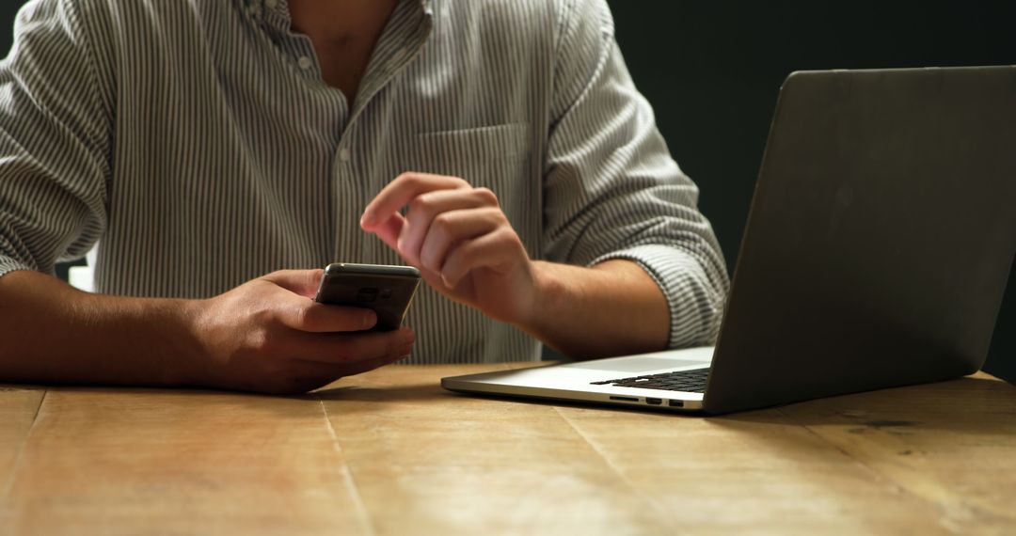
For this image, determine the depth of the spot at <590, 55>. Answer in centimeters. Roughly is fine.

212 centimeters.

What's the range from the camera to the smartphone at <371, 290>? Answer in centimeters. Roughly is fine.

146 centimeters.

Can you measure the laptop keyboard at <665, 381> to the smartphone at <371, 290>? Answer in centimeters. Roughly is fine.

26 centimeters.

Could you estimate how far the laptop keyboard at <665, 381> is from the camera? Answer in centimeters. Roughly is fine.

149 centimeters.

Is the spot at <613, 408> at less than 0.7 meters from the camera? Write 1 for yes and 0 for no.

0

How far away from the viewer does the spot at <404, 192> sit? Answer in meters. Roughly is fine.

1.58 meters.

